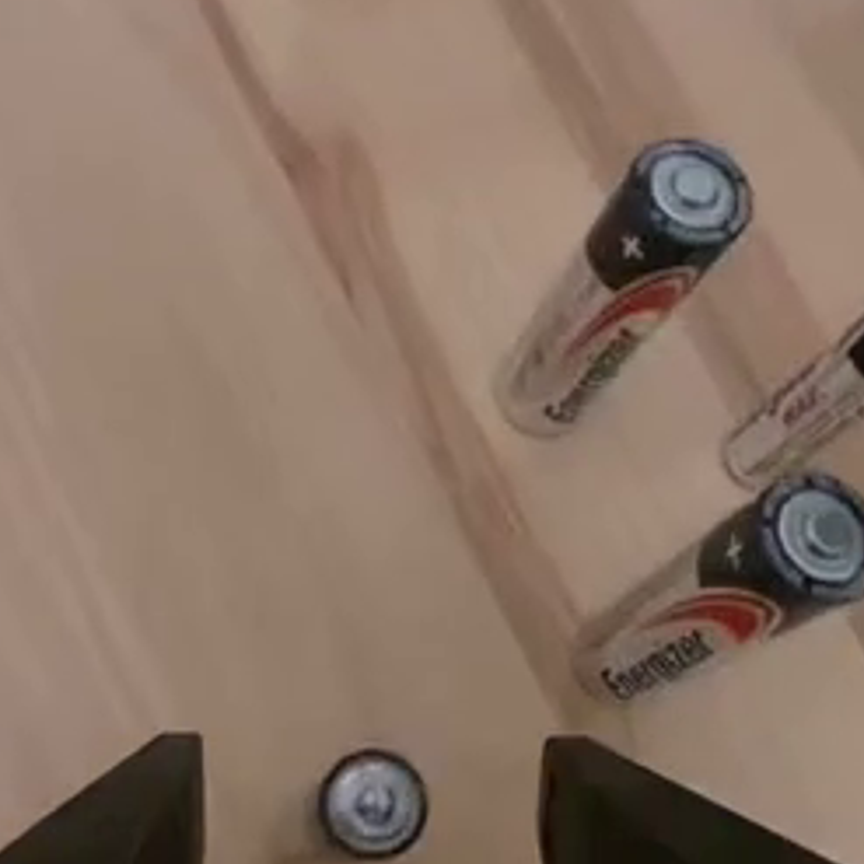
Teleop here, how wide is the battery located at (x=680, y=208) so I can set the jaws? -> ~1.3 centimeters
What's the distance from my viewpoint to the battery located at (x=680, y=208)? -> ~12.1 centimeters
